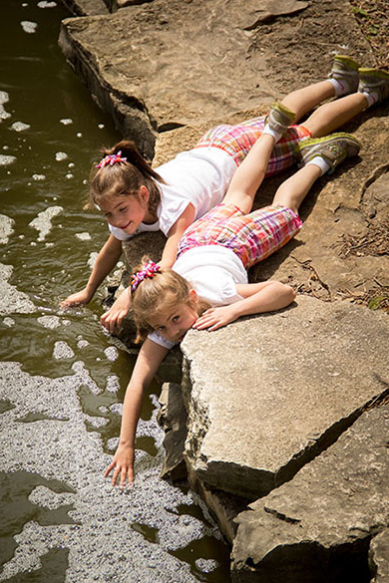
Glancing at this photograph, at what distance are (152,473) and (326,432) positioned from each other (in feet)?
3.07

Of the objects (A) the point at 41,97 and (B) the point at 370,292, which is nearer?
(B) the point at 370,292

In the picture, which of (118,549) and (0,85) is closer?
(118,549)

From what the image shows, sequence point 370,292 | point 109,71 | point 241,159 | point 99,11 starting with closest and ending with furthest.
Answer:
point 370,292
point 241,159
point 109,71
point 99,11

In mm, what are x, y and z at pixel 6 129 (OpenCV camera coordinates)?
(-1412, -1220, 5292)

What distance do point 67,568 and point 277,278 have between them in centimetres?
167

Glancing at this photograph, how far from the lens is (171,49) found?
5.20 m

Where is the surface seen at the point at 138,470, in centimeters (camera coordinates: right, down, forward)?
(-25, 81, 316)

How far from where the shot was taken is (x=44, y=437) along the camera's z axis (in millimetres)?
3291

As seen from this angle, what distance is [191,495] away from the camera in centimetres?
306

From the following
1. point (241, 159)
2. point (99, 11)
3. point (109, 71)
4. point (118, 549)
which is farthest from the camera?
point (99, 11)

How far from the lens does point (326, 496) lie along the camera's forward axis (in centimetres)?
238

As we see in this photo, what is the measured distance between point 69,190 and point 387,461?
304 cm

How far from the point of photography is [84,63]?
5.41 meters

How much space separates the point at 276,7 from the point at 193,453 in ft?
12.6

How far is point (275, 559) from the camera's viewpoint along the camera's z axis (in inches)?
91.1

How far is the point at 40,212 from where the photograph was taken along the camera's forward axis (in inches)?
181

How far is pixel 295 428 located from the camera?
2.62 meters

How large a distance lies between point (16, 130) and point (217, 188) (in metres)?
2.15

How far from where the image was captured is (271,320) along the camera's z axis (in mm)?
3114

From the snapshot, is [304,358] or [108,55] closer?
[304,358]

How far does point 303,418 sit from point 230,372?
0.38 m

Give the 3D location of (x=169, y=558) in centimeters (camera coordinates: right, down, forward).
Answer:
(-10, 107, 280)
